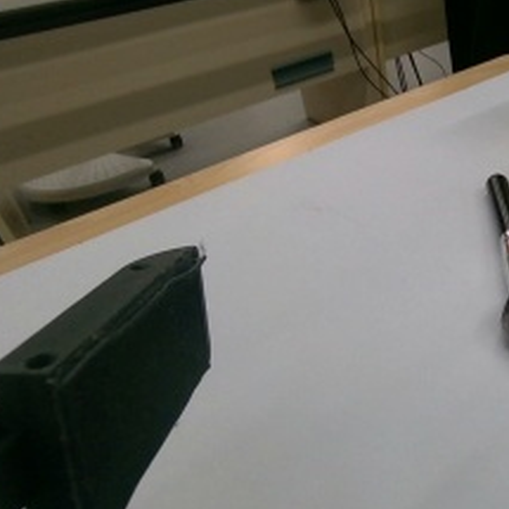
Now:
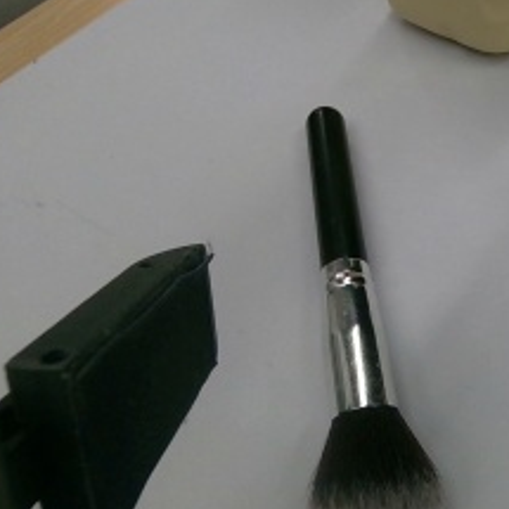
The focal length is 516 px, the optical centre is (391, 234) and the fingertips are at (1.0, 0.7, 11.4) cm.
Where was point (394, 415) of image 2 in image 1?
out of view
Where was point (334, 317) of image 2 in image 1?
out of view
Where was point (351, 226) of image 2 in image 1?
out of view
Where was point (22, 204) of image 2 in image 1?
[306, 209]
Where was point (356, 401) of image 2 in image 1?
out of view
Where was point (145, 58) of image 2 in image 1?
[379, 152]
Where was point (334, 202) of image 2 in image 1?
[506, 212]
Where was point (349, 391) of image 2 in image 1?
out of view
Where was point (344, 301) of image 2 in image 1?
out of view
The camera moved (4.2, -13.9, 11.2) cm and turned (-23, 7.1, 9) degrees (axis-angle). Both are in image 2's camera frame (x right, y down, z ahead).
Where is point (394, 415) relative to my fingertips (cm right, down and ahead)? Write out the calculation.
In image 1: out of view, so can't triangulate
Estimated depth ~ 14.3 cm
Right of the camera = (x - centre x) * depth / focal length = (394 - 391) * 14.3 / 516 = 0.1 cm
Down from the camera = (y - centre y) * depth / focal length = (415 - 234) * 14.3 / 516 = 5.0 cm
From the fingertips = (right, down, depth) - fingertips = (0.1, 5.0, 14.3) - (1.0, 0.7, 11.4) = (-0.9, 4.3, 2.9) cm
Would closing now pinch that exact spot? no
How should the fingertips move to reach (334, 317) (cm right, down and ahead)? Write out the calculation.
In image 1: out of view, so can't triangulate
Estimated depth ~ 16.3 cm
Right of the camera = (x - centre x) * depth / focal length = (334 - 391) * 16.3 / 516 = -1.8 cm
Down from the camera = (y - centre y) * depth / focal length = (317 - 234) * 16.3 / 516 = 2.6 cm
From the fingertips = (right, down, depth) - fingertips = (-1.8, 2.6, 16.3) - (1.0, 0.7, 11.4) = (-2.8, 1.9, 4.9) cm
Would closing now pinch that exact spot? no
